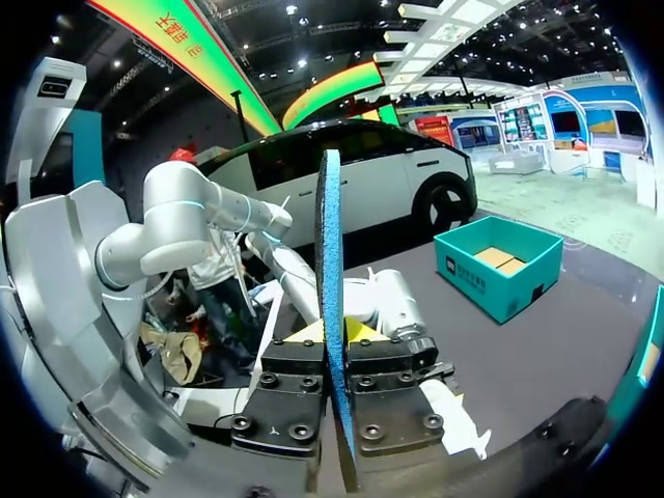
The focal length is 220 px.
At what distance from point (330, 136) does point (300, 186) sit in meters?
0.733

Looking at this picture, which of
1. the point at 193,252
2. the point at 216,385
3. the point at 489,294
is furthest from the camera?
the point at 216,385

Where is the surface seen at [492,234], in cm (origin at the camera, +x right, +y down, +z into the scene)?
(62.8, -1.7, 72.9)

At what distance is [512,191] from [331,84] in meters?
5.739

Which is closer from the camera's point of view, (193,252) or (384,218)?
(193,252)

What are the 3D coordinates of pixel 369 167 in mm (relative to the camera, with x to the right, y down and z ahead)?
(396, -858, 2526)

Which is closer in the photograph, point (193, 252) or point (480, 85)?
point (193, 252)

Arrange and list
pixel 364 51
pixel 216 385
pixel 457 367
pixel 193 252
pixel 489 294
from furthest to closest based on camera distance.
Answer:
pixel 364 51, pixel 216 385, pixel 489 294, pixel 457 367, pixel 193 252

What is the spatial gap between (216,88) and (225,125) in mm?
1251

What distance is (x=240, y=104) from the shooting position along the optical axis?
5228mm

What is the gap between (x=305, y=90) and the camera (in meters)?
5.679

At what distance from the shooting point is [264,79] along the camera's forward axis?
522.5cm

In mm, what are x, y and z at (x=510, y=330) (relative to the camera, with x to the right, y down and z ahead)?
(419, 220, 371)

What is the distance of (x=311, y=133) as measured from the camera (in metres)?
2.514

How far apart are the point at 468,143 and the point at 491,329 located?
7518 mm

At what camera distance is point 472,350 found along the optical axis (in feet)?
1.252

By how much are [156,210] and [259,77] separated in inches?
284.21

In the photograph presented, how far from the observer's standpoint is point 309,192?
2.606 m

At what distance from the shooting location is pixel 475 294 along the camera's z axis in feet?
1.680

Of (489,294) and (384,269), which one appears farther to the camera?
(384,269)

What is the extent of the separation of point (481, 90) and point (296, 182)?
803.9 centimetres

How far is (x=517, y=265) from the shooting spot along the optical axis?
0.575 m

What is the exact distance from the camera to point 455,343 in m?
0.422
